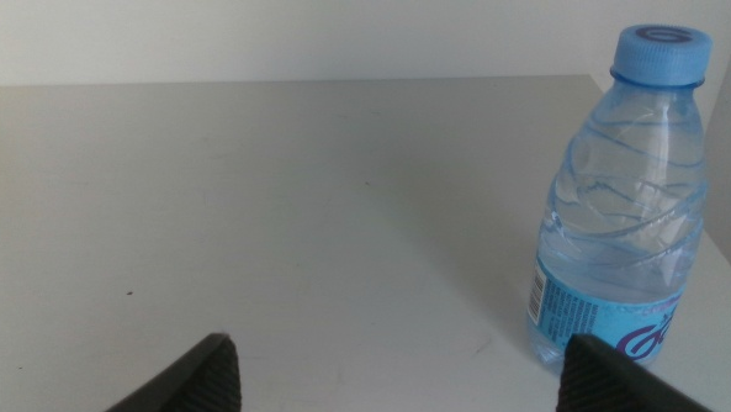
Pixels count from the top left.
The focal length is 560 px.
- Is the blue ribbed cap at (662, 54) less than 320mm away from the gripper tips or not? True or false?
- True.
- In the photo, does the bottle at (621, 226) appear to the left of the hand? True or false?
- False.
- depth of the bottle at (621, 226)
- 221mm.
